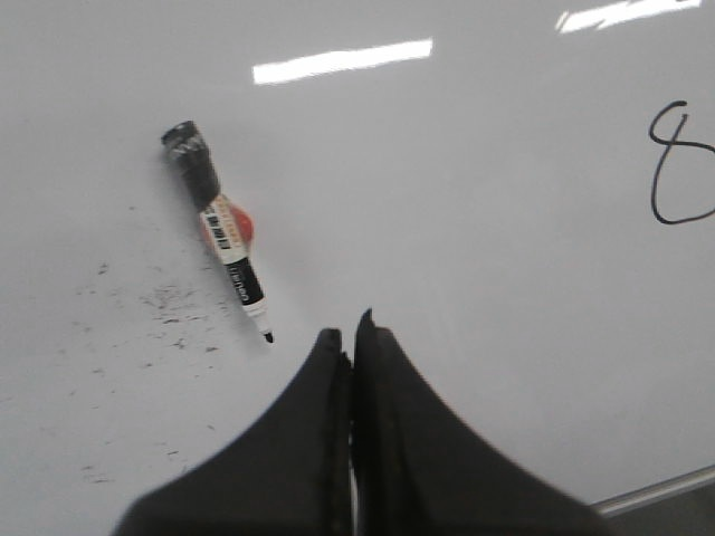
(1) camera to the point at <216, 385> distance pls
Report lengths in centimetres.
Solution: 36.2 cm.
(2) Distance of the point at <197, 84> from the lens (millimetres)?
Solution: 309 mm.
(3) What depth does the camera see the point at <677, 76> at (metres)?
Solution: 0.378 m.
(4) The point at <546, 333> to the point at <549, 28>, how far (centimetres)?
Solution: 20.9 cm.
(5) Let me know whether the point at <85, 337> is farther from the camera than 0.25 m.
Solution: Yep.
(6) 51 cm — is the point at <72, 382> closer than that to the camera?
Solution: Yep.
